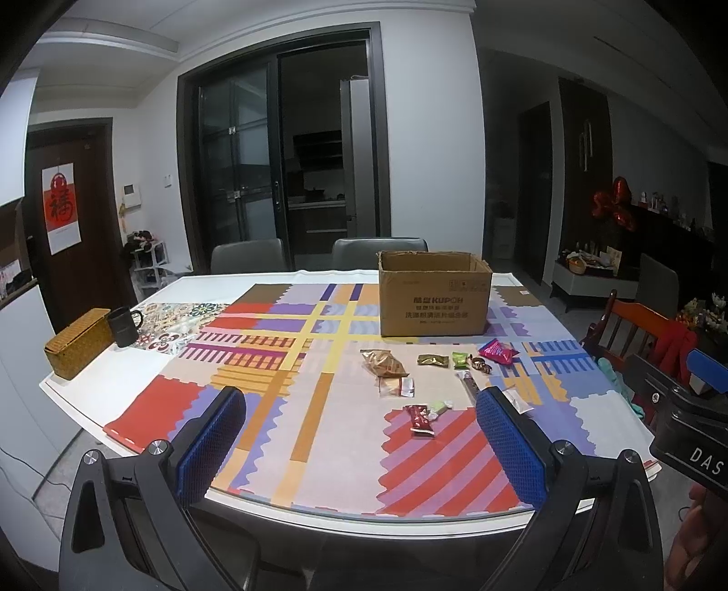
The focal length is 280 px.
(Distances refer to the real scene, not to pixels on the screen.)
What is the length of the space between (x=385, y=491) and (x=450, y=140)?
5.630ft

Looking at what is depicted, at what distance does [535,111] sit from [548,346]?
3278 mm

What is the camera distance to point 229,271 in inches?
45.57

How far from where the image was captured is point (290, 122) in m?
3.167

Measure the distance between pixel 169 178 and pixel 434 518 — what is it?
2.483 meters

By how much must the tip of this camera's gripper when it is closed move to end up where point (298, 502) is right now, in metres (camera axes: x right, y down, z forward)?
(-0.074, 0.195, 0.140)

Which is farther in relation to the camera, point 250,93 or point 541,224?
point 541,224

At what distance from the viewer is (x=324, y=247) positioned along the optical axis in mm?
3729

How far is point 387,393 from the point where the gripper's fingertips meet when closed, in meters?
0.334

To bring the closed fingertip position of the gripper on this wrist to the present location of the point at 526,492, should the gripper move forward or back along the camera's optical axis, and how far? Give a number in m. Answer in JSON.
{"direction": "back", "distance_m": 0.069}

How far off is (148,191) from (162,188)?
19.7cm

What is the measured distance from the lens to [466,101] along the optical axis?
1.246 metres

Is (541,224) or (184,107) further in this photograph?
(541,224)

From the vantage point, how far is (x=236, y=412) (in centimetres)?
9.8

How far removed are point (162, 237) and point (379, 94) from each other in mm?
2007

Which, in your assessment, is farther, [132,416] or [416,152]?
[416,152]

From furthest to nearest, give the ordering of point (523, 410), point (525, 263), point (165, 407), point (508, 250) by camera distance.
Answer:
point (508, 250) > point (525, 263) > point (165, 407) > point (523, 410)

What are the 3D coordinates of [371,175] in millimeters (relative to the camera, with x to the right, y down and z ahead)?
(66, -856, 1647)

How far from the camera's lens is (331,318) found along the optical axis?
69.3 cm

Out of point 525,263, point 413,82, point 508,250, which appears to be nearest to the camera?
point 413,82

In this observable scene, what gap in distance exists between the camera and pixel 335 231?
3.626 meters

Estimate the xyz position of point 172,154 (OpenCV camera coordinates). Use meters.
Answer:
(-1.471, -1.206, 1.570)

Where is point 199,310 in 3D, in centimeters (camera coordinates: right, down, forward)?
(-51.2, 0.4, 78.6)

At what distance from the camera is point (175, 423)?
1.222ft

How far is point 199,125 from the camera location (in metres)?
1.546

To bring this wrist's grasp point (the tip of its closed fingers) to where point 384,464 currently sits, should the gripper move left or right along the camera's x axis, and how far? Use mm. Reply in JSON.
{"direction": "right", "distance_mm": 31}

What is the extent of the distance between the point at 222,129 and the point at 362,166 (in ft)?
3.637
